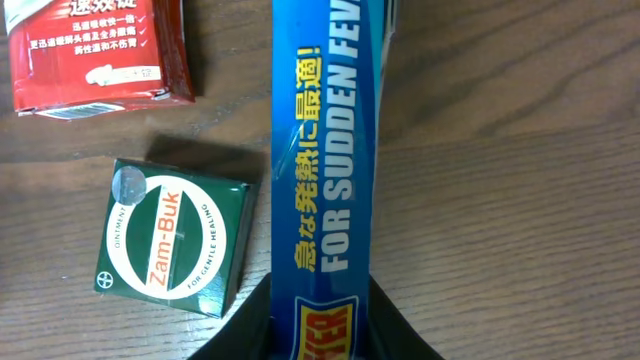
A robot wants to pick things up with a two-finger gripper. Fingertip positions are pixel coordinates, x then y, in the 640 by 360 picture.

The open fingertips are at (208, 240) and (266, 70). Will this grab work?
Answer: No

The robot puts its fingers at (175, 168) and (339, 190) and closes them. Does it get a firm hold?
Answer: No

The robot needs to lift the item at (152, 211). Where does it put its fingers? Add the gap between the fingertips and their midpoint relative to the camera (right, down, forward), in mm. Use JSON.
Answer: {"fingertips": [[155, 308], [207, 143]], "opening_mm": 90, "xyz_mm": [-69, 25, 164]}

